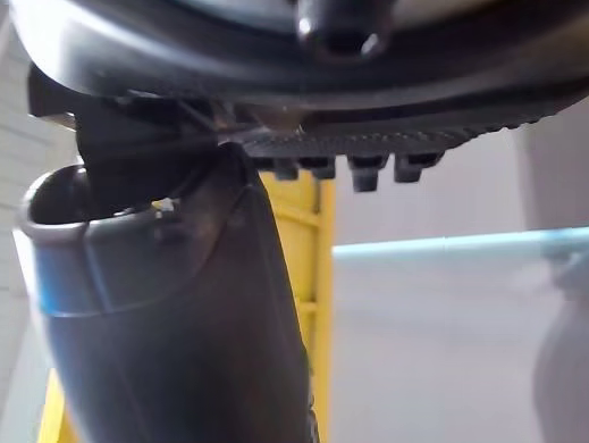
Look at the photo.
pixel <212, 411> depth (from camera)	2.6 in
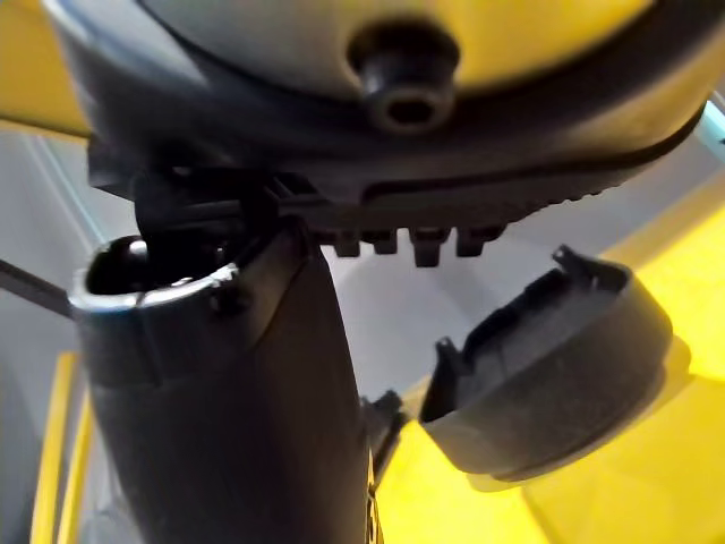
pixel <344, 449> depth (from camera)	3.0 in
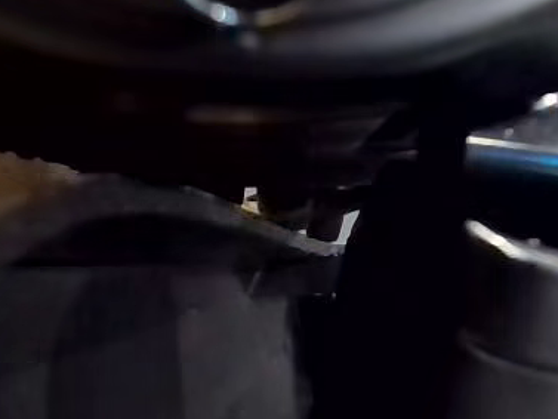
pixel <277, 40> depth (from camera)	1.8 in
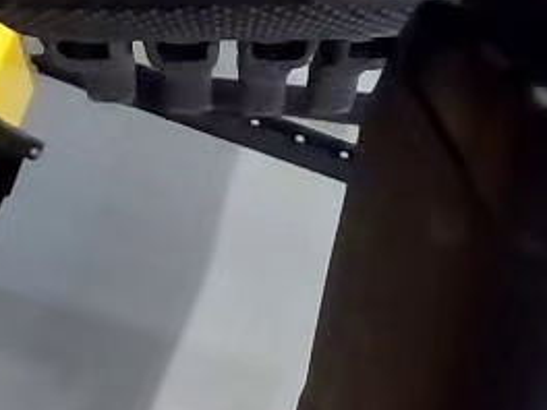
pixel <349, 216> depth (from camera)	2.7 in
